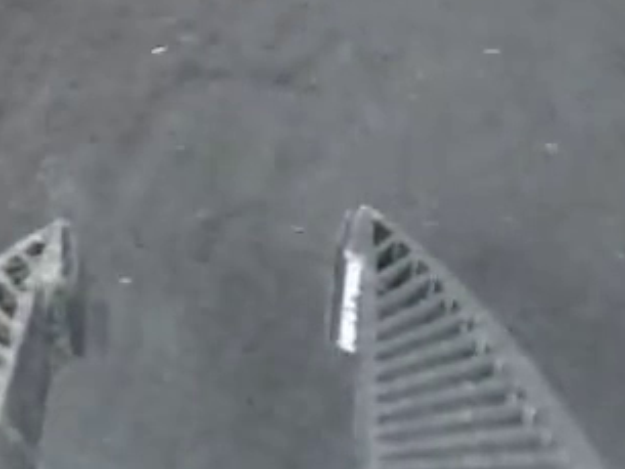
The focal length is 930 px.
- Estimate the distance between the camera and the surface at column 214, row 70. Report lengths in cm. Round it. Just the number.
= 16
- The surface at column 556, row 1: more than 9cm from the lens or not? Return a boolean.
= true
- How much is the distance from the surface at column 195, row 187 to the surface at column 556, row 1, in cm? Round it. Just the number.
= 7
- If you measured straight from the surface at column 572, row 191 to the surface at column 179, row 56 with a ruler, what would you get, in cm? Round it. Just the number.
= 7
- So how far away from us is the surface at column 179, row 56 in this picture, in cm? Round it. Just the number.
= 16
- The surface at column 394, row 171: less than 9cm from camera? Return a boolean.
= false
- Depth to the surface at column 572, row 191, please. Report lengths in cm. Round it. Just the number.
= 17
